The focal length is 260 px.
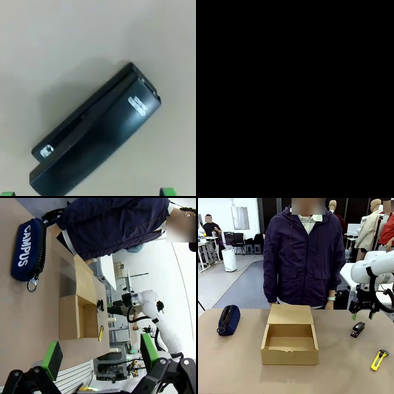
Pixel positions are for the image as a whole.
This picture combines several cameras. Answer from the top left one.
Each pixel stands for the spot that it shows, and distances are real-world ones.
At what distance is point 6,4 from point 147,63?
0.385 feet

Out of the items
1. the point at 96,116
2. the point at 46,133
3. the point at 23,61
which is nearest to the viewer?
the point at 96,116

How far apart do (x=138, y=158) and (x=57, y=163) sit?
8.7cm

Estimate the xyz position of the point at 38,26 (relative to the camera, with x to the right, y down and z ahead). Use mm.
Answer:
(-45, -55, 191)

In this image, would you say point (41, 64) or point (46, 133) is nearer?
point (41, 64)

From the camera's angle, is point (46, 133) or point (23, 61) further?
point (46, 133)

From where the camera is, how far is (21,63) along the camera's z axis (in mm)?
202

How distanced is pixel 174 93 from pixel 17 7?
14.2cm

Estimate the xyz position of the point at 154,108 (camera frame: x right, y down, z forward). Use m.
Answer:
(0.040, 0.007, 0.182)

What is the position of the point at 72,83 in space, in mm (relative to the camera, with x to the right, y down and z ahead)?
(-20, -12, 209)

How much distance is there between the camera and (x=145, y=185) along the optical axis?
0.25 metres

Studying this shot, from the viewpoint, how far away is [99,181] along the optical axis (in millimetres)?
246

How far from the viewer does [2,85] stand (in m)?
0.21

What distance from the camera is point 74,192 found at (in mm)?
252

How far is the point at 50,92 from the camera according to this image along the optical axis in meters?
0.21

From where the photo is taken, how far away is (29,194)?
0.829ft

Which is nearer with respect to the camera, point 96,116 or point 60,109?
point 96,116

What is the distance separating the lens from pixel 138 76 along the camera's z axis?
18.0cm

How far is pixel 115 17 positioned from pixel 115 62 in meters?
0.04

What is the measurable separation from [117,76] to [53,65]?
5.1cm

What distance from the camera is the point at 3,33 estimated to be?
19.2 centimetres

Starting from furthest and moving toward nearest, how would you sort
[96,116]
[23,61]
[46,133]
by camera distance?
[46,133] > [23,61] > [96,116]

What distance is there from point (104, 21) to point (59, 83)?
0.195ft
